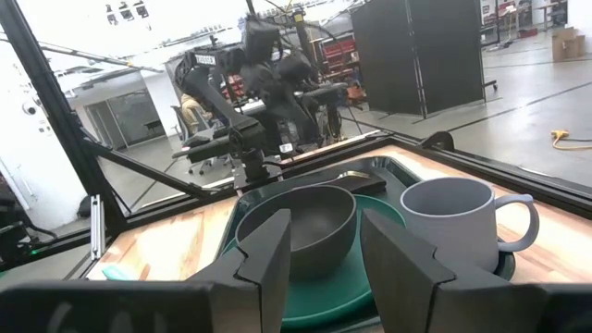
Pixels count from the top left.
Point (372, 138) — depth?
33.7 inches.

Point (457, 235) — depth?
11.0 inches.

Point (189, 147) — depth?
49.6 inches.

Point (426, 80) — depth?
154.6 inches.

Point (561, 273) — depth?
11.3 inches.

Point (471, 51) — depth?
151.1 inches.

